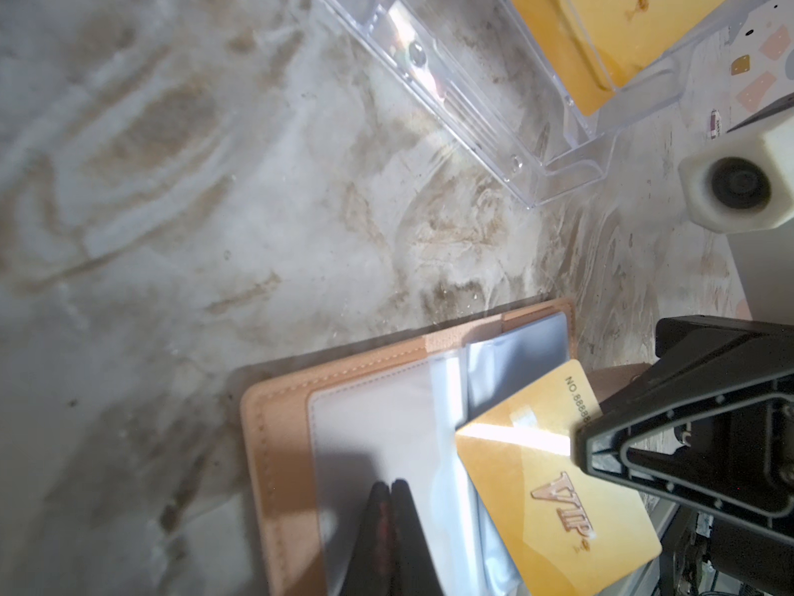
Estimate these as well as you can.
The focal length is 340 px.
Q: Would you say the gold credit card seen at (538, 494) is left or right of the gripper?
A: right
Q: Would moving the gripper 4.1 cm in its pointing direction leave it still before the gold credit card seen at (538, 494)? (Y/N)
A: N
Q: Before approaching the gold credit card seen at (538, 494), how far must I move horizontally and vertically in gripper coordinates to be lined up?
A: 5.7 cm to the right, then 2.6 cm down
